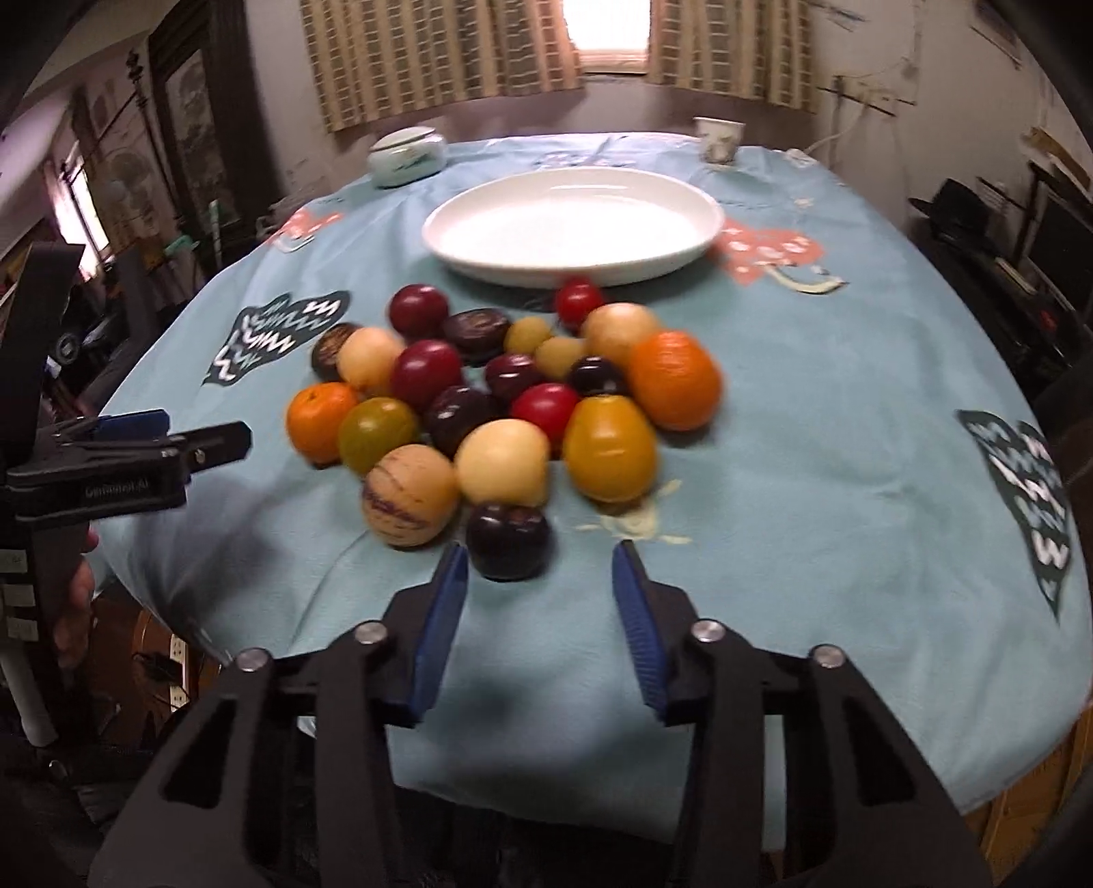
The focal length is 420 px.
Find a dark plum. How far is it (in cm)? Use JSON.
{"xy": [507, 540], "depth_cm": 14.2}
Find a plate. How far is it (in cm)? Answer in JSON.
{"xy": [574, 226], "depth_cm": 34.5}
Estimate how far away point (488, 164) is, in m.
0.574
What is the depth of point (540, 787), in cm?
10.0
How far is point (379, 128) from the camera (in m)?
1.080
